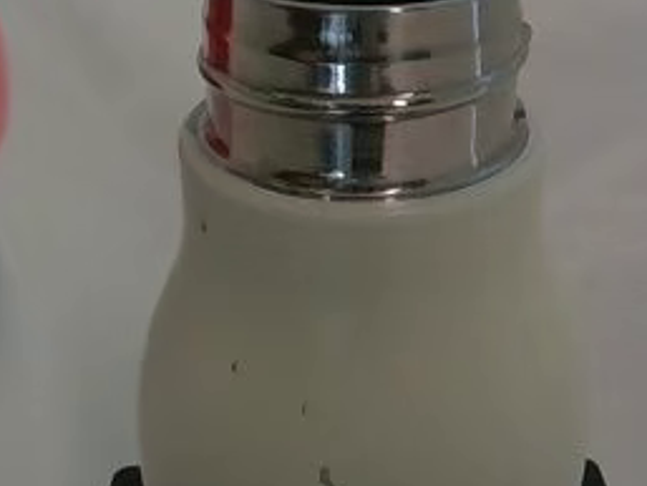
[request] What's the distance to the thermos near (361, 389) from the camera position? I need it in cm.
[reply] Approximately 12.5 cm
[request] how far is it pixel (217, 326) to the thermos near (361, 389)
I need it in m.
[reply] Approximately 0.020 m
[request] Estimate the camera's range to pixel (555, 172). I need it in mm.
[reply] Approximately 500 mm
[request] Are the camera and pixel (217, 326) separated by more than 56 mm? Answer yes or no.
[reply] Yes
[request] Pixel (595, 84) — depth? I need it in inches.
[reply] Approximately 19.1 in
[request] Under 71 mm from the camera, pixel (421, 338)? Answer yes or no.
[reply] No
